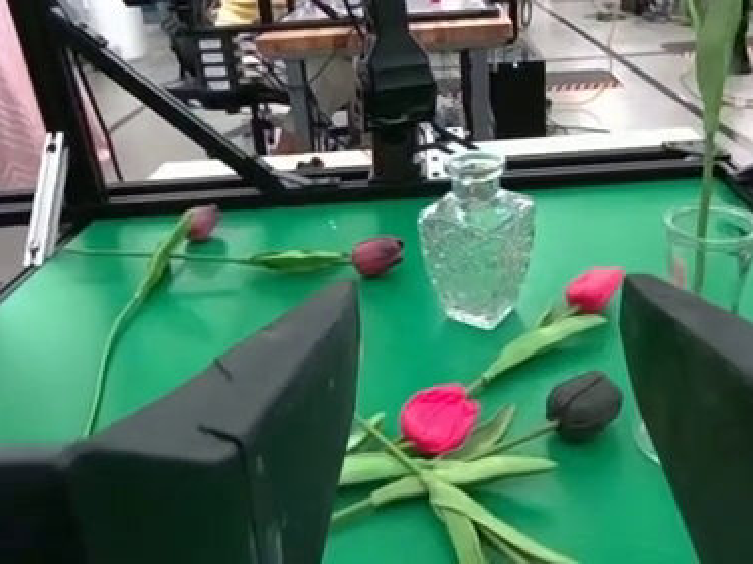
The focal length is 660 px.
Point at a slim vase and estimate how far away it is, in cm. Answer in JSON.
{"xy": [711, 254], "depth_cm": 31.2}
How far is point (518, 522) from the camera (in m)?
0.34
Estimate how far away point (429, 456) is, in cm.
37.5
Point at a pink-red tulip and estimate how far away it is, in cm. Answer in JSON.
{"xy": [439, 411], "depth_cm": 39.2}
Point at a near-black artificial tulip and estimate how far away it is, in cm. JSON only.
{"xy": [582, 403], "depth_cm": 37.5}
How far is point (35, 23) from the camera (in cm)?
66.4
